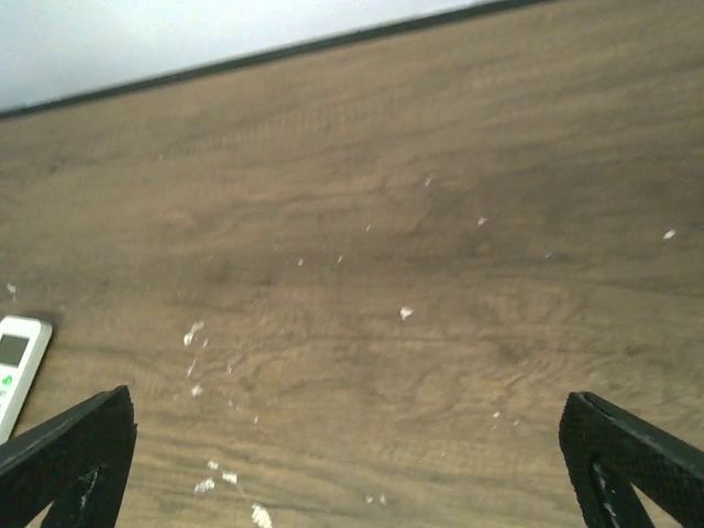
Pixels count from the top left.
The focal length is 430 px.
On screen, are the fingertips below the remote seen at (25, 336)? yes
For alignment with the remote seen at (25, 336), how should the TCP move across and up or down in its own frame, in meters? left: 0.293m, down: 0.146m
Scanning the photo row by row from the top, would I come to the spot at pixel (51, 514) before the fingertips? no
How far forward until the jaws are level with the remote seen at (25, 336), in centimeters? 23.9cm
